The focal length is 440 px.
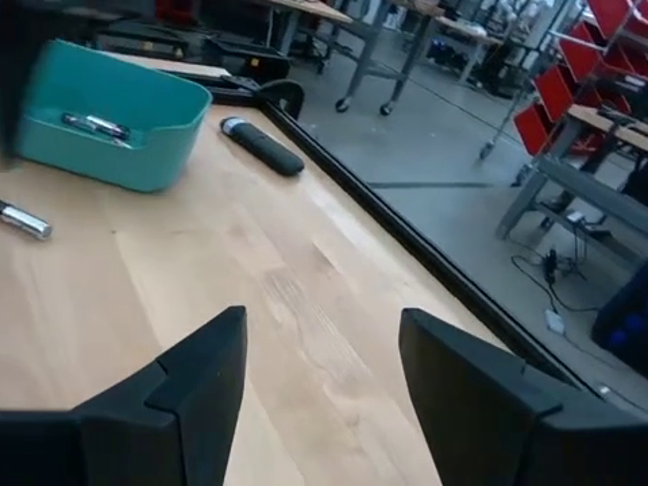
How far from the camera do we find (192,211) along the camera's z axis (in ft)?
1.37

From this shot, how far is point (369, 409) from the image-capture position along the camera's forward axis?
0.30 meters

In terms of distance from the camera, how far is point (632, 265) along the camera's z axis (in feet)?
8.25

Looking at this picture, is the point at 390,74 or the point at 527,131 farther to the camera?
the point at 390,74

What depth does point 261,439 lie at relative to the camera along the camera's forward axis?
0.26 meters

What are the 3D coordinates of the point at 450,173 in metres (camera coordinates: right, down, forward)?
(0.937, -0.523, 3.385)

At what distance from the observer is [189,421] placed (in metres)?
0.06

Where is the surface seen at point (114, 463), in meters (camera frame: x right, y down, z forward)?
(-0.019, 0.020, 0.038)

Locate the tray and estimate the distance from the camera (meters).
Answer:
(120, 151), 0.378 meters

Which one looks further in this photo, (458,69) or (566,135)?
(458,69)

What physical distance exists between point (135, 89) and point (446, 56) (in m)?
5.70

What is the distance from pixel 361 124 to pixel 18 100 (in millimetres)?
3555

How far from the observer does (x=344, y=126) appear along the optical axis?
3450 millimetres

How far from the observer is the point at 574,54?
3413 millimetres

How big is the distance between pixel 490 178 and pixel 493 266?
4.598ft

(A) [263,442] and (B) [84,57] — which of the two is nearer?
(A) [263,442]

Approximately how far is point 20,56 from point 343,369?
27.8 cm

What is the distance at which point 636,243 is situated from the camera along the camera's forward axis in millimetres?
2608
